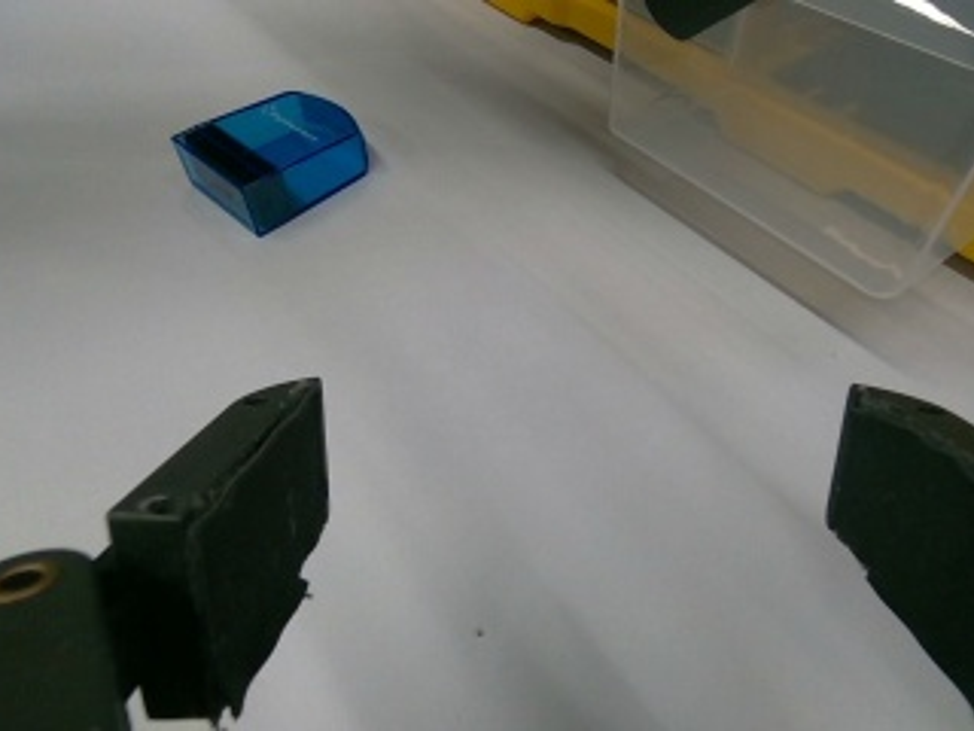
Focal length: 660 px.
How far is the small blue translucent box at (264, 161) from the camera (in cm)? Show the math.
True size: about 6.3 cm
Opposite edges: (204, 192), (351, 118)
Apparent size = sqrt((351 - 204)^2 + (192 - 118)^2) = 165 px
Distance = focal length * true size / apparent size = 660 * 6.3 / 165 = 25.2 cm
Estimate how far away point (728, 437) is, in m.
0.18
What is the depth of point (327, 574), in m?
0.16
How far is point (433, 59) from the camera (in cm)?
32.6
